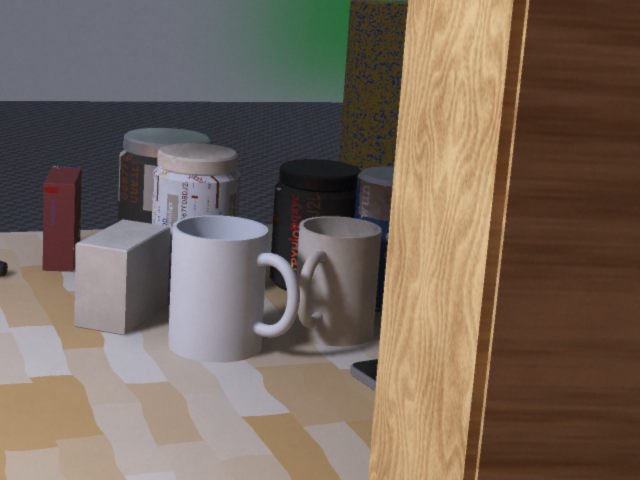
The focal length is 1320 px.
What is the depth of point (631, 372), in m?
0.515
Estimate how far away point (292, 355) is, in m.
1.066
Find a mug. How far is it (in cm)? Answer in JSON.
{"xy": [337, 280], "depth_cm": 107.9}
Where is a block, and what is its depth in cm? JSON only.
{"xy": [121, 276], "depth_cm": 107.1}
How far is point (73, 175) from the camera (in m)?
1.253
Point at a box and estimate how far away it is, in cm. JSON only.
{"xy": [61, 218], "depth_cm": 122.6}
